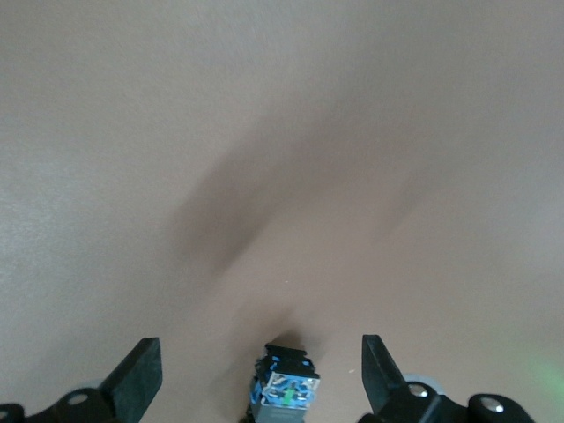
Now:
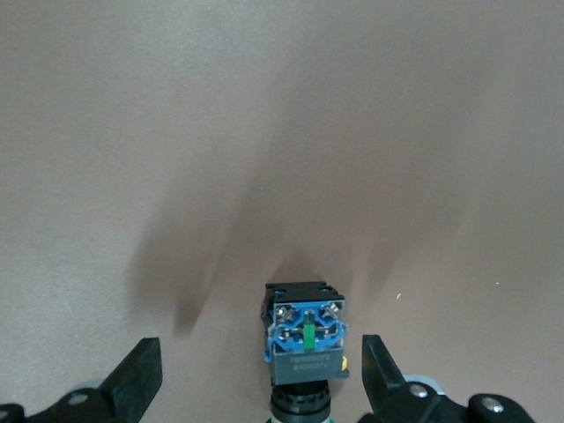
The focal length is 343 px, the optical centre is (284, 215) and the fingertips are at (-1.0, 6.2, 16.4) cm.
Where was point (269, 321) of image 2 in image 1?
[264, 380]
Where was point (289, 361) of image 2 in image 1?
[269, 410]
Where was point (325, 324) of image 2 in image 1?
[301, 390]
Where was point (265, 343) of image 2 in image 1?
[253, 386]
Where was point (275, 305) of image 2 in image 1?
[273, 373]
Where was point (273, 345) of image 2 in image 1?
[262, 397]
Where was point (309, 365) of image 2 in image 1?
[281, 415]
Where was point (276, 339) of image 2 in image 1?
[266, 394]
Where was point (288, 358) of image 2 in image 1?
[270, 408]
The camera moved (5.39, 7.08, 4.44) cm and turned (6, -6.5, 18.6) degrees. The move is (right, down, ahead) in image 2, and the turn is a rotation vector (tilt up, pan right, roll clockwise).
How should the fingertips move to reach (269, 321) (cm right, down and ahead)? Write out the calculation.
Same point in image 1: (264, 380)
Lens distortion: small
Without the rotation = (264, 380) rotated by (-6, 6.5, -18.6) degrees = (366, 419)
Parallax in y = 419 - 321 = 98 px
Pixels from centre = 419 - 215 = 204 px
Depth = (focal length × move down - pixels from centre × move ahead) / parallax = (343 × 7.08 - 204 × 4.44) / 98 = (2428.44 - 905.76) / 98 = 1522.68 / 98 = 15.5 cm
Right of the camera = (x - centre x) × depth / focal length = (269 - 284) × 15.5 / 343 = -0.7 cm
Down from the camera = (y - centre y) × depth / focal length = (321 - 215) × 15.5 / 343 = 4.8 cm
Offset = (right, down, depth) - fingertips = (-0.7, 4.8, 15.5) - (-1.0, 6.2, 16.4) = (0.3, -1.4, -0.9) cm
Between the fingers? maybe
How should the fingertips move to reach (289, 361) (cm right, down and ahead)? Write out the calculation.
Same point in image 1: (269, 410)
Lens distortion: small
Without the rotation = (269, 410) rotated by (-6, 6.5, -18.6) degrees = (382, 450)
Parallax in x = 382 - 289 = 93 px
Pixels from centre = 382 - 284 = 98 px
Depth = (focal length × move right - pixels from centre × move ahead) / parallax = (343 × 5.39 - 98 × 4.44) / 93 = (1848.77 - 435.12) / 93 = 1413.65 / 93 = 15.2 cm
Right of the camera = (x - centre x) × depth / focal length = (289 - 284) × 15.2 / 343 = 0.2 cm
Down from the camera = (y - centre y) × depth / focal length = (361 - 215) × 15.2 / 343 = 6.5 cm
Offset = (right, down, depth) - fingertips = (0.2, 6.5, 15.2) - (-1.0, 6.2, 16.4) = (1.2, 0.3, -1.2) cm
Between the fingers? yes
